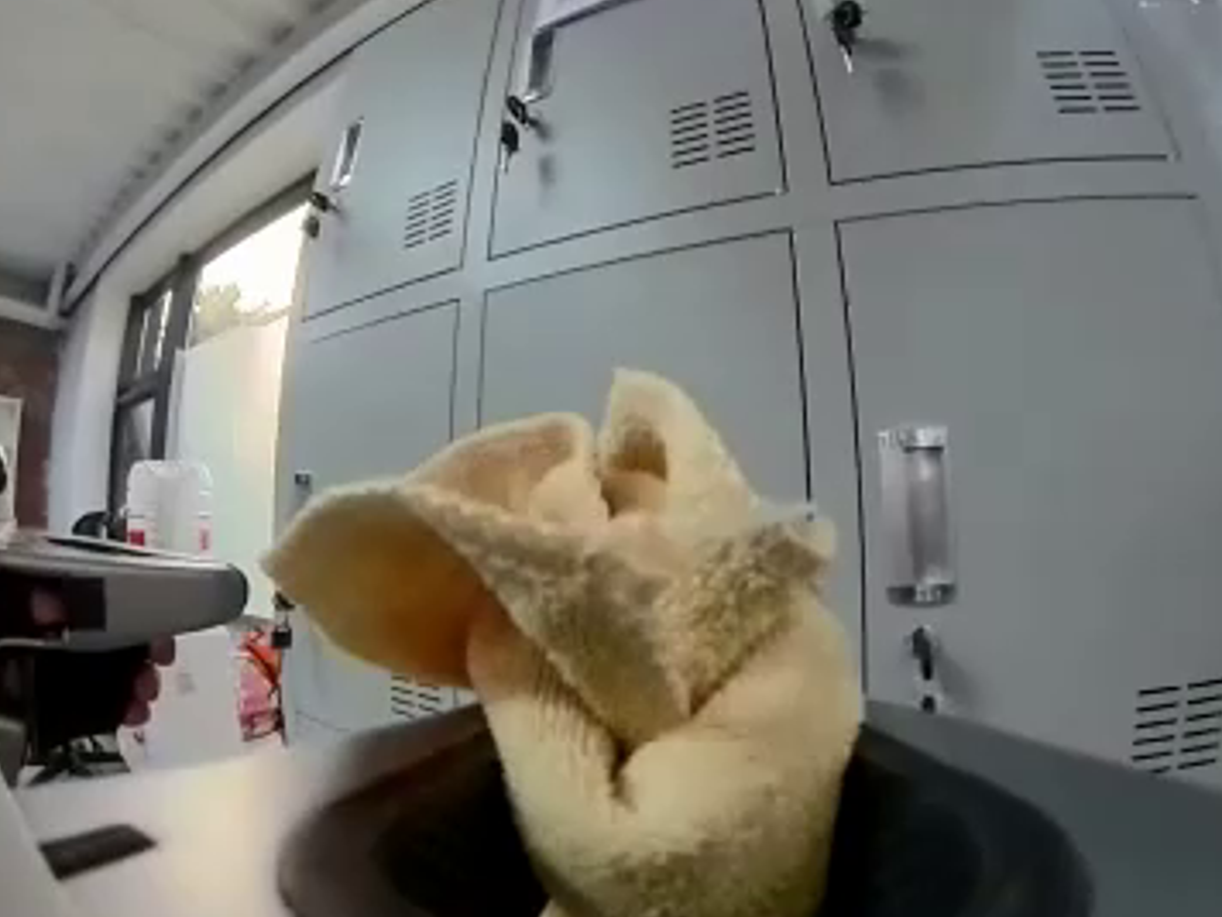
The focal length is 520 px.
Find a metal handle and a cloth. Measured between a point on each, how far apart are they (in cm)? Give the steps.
Metal handle: pixel (911, 451), depth ≈ 30.2 cm
Cloth: pixel (643, 640), depth ≈ 6.5 cm
Gap across the image ≈ 14.1 cm
Depth gap = 30.2 - 6.5 = 23.7 cm
Total distance = √(gap across the image² + depth gap²) = √(14.1² + 23.7²) = 27.6 cm
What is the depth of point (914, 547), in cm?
29.4
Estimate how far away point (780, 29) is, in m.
0.37
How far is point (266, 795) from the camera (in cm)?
4.1
